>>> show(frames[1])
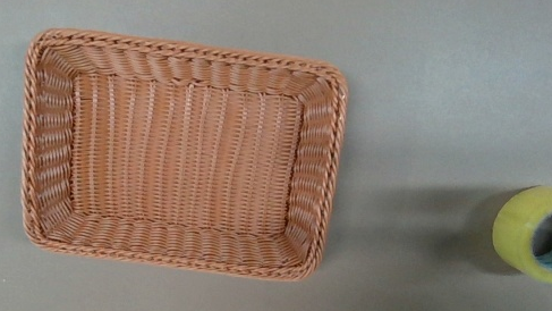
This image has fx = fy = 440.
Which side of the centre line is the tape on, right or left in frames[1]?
right
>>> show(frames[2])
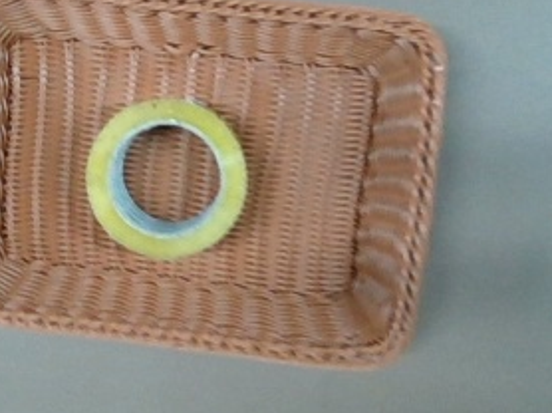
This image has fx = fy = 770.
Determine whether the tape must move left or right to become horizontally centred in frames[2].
right
